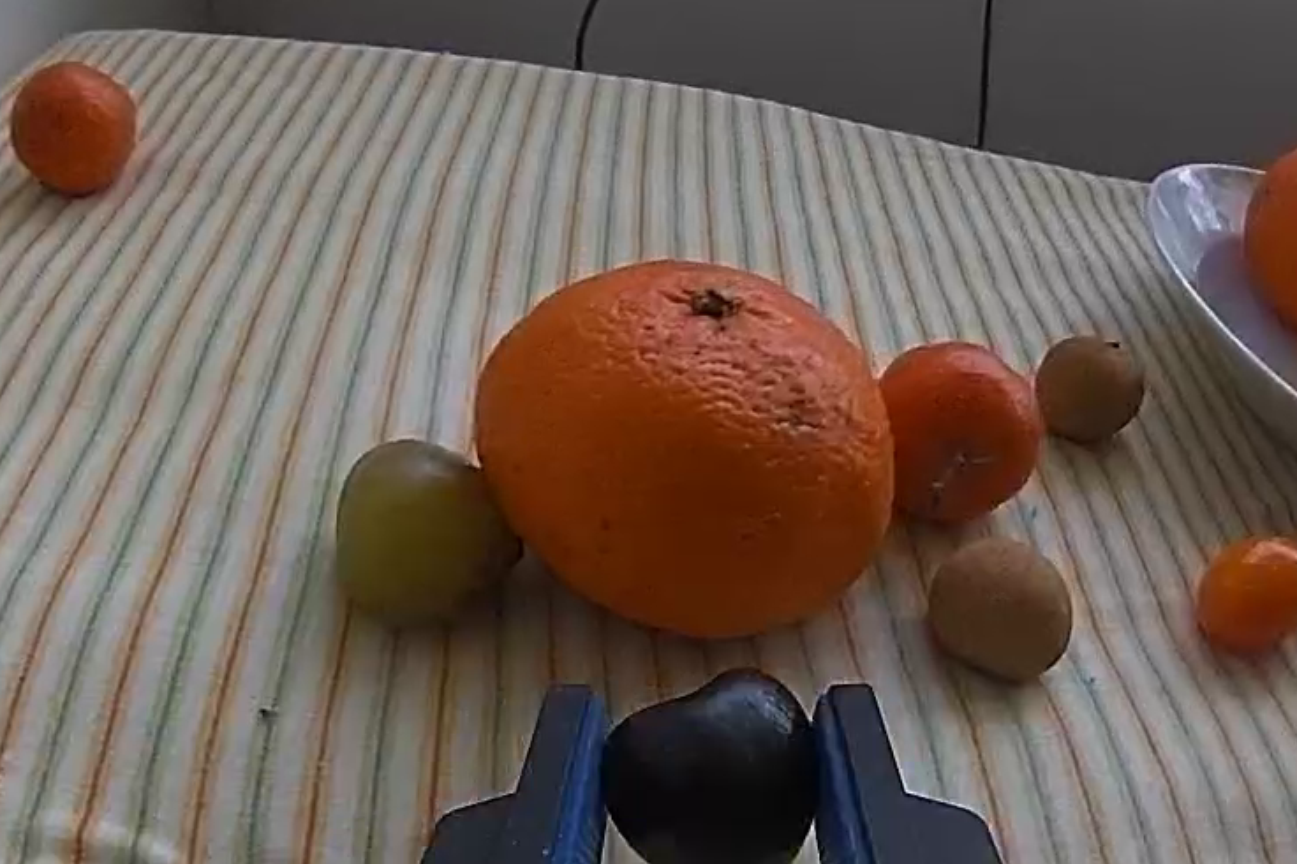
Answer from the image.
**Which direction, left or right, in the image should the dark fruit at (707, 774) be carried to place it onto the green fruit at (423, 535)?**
left

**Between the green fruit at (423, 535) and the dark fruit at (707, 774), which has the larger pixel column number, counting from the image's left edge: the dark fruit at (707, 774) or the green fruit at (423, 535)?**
the dark fruit

